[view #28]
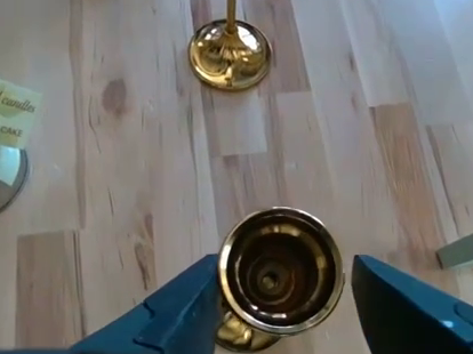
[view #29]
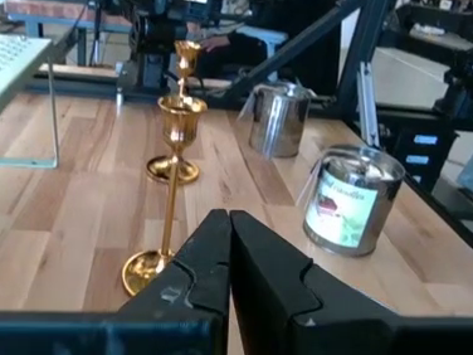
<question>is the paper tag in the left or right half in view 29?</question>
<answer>Right.</answer>
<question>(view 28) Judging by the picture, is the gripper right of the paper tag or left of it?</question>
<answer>Right.</answer>
